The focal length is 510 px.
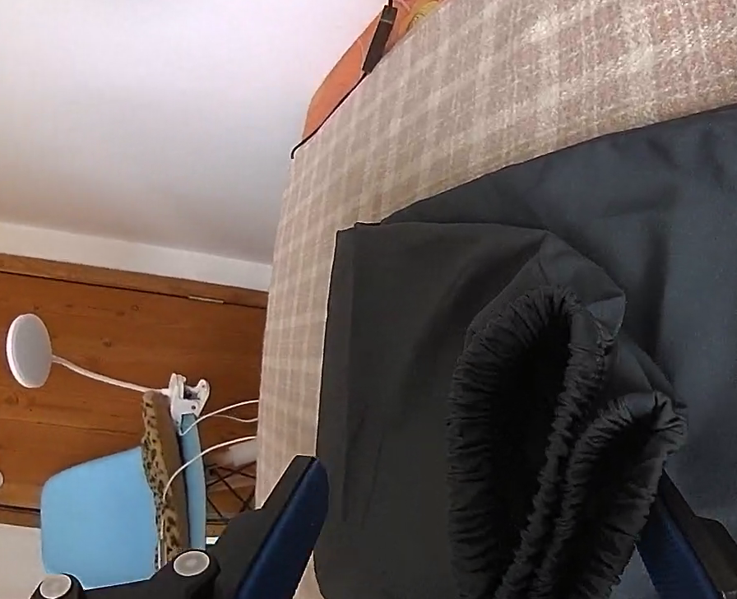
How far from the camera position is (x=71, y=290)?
141.6 centimetres

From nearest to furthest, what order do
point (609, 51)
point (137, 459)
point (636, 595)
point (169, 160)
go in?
point (636, 595)
point (609, 51)
point (169, 160)
point (137, 459)

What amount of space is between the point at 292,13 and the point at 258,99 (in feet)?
0.653

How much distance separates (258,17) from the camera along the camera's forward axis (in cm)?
45.3

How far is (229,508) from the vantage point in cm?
97.9

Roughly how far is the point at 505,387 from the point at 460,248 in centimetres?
10.7

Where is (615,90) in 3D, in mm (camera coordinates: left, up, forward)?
(-85, 77, 156)

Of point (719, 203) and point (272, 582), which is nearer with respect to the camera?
point (272, 582)

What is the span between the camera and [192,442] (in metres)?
0.822

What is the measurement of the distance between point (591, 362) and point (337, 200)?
337mm

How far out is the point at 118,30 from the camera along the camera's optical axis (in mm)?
466

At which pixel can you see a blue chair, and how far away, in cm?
(112, 532), 101.0 cm

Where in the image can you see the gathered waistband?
[548,483]

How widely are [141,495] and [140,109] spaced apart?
33.05 inches

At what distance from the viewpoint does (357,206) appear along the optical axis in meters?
0.356

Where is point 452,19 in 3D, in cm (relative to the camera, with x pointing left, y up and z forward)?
(-4.4, 17.3, 27.5)

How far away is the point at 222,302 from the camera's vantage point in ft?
5.491

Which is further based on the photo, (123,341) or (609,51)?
(123,341)

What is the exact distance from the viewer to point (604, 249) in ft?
0.482
